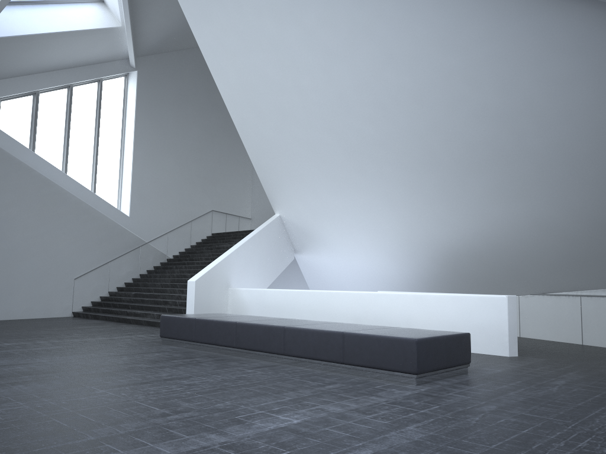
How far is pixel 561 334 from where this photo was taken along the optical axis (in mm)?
12338

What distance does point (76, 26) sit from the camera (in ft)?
53.2

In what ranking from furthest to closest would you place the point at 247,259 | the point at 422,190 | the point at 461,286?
1. the point at 247,259
2. the point at 461,286
3. the point at 422,190

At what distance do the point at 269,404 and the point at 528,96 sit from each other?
695 cm

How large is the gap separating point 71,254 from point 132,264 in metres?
2.81

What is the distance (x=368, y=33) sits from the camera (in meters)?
10.2

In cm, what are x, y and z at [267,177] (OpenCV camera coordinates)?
(-118, -164, 1724)

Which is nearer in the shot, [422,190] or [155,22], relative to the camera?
[422,190]

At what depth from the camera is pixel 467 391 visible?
613 cm

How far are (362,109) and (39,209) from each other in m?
11.1

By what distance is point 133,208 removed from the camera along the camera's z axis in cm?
2042

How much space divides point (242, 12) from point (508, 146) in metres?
6.55

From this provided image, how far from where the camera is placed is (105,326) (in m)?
14.1

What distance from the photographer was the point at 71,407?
4.99 m

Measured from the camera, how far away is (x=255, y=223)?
2762cm

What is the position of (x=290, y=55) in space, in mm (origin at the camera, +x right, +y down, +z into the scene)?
(-292, -3951, 12061)

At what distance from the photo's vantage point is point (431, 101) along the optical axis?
10492mm

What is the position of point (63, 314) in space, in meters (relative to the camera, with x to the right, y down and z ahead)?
(-7.98, 2.92, 17.45)

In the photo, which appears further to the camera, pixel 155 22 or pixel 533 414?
pixel 155 22

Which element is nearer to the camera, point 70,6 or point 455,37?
point 455,37

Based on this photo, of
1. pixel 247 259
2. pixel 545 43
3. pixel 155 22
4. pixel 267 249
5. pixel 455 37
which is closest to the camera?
pixel 545 43

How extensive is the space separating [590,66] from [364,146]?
5.67m

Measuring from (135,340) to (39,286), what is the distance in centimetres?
773
